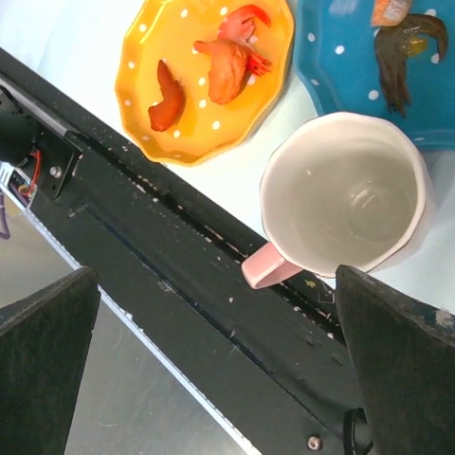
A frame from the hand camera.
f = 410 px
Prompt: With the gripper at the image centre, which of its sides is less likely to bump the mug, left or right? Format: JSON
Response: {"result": "left"}

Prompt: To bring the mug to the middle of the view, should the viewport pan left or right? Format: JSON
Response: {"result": "right"}

